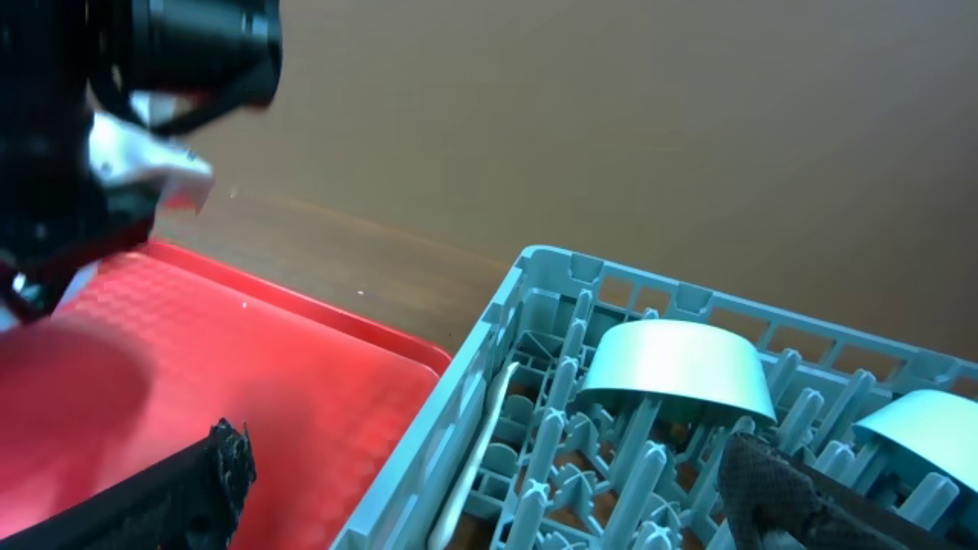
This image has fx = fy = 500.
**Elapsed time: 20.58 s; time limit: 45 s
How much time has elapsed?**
The elapsed time is 20.58 s.

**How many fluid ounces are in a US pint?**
16 fluid ounces

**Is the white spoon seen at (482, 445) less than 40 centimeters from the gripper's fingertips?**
yes

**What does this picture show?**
A blue-grey dish rack holding upside-down pale bowls or cups and a thin light-coloured utensil stands next to a red tray, with dark gripper fingers at the bottom and part of a black device at the upper left.

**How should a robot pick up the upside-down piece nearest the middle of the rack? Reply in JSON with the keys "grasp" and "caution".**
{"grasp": "Grip it gently by opposite sides and lift it straight up", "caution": "Clear the rack's prongs before moving sideways"}

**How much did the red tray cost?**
Can't tell from the photo.

